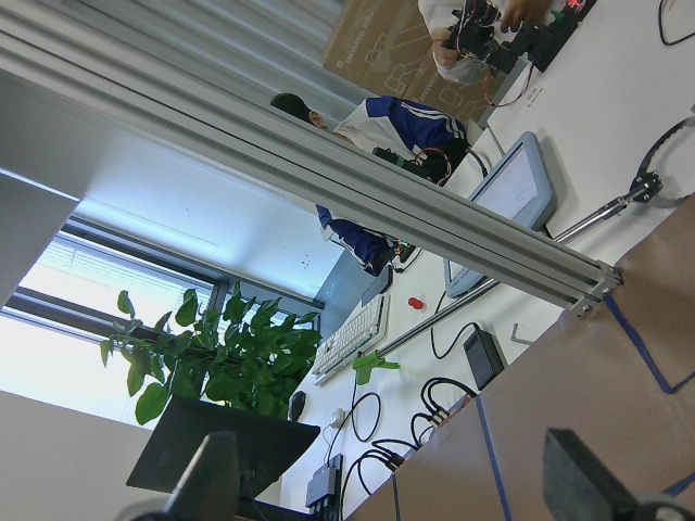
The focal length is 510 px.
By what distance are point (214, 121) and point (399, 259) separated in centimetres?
96.8

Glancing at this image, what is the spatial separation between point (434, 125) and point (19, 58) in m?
1.269

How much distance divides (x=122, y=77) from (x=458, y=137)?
49.86 inches

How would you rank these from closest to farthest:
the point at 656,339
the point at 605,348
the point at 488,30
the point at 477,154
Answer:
1. the point at 656,339
2. the point at 605,348
3. the point at 488,30
4. the point at 477,154

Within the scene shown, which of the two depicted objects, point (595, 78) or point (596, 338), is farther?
point (595, 78)

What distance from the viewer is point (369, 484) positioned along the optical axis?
39.86 inches

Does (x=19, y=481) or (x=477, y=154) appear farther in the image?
(x=19, y=481)

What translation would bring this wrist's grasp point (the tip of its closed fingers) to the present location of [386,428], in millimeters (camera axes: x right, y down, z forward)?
(67, 308, 939)

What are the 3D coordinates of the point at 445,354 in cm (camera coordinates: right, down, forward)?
(18.7, 18.3, 98.2)

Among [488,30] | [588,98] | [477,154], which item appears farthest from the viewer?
[477,154]

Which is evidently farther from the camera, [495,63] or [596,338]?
[495,63]

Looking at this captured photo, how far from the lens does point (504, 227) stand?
518mm

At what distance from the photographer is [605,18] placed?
91.4 cm

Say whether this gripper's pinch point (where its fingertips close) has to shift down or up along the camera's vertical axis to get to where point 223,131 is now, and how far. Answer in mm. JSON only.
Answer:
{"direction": "up", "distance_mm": 171}

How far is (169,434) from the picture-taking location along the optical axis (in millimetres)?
1057

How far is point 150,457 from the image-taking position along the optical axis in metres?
1.126

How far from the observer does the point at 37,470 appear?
7.230 ft

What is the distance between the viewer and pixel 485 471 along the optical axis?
659mm

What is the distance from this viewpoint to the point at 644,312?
52.6 cm

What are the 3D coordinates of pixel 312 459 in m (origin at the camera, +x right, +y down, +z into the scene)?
(-0.105, 0.557, 1.412)

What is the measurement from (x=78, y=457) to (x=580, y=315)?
245.3cm

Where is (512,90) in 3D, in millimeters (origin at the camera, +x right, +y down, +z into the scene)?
(366, -383, 1138)

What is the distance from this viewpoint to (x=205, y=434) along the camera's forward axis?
3.461 feet

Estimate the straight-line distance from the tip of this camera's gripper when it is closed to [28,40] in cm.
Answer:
41.2

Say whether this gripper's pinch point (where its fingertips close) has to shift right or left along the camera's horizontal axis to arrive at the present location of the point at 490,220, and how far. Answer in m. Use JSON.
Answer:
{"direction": "right", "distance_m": 0.131}

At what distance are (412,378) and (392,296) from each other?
0.951ft

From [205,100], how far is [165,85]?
0.034 metres
